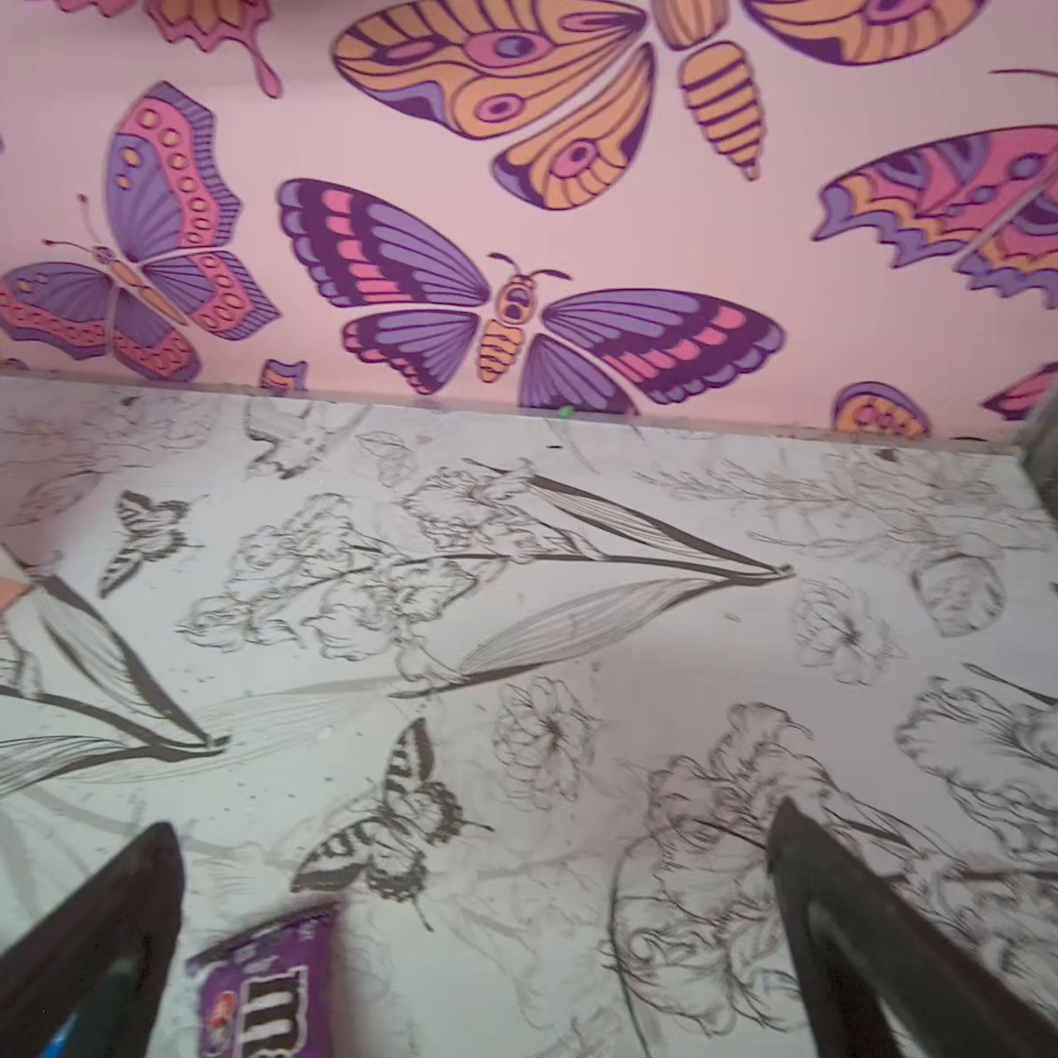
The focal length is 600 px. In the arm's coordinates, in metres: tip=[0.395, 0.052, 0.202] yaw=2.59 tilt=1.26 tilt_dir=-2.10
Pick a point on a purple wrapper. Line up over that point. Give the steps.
Purple wrapper: at (265, 990)
Where the gripper would land: (501, 1038)
Gap right in the image ≈ -0.086 m
Gap up in the image ≈ 0.013 m
Image right, in the arm's axes = (cos(yaw), sin(yaw)) = (cos(2.59), sin(2.59)) = (-0.852, 0.524)
Image up, in the arm's axes = (-sin(yaw), cos(yaw)) = (-0.524, -0.852)
Move = gap right × image right + gap up × image up = -0.086 × (-0.852, 0.524) + 0.013 × (-0.524, -0.852) = (0.066, -0.056) m
Target = tip + move = (0.395, 0.052) + (0.066, -0.056) = (0.461, -0.004) m
Distance to move = √(0.066² + (-0.056)²) = 0.087 m
Lined up to begin with (within 0.02 m)? 0.087 ≥ 0.02, so no
